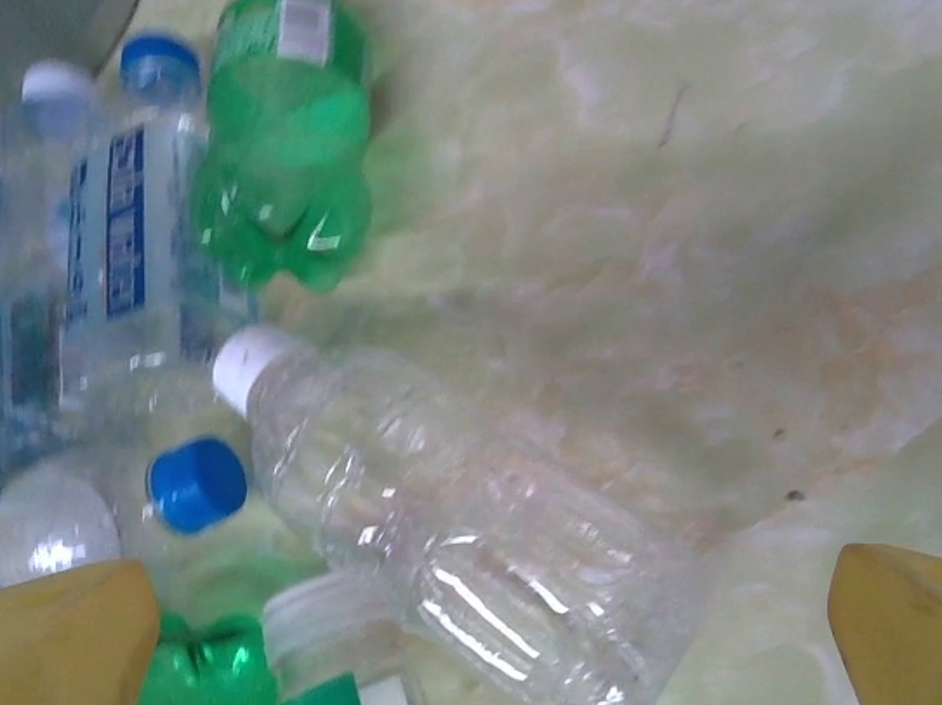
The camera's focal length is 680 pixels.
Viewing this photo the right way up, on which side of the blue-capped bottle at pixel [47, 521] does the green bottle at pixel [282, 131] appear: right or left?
right

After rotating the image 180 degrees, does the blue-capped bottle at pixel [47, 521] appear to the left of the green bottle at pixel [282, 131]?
no

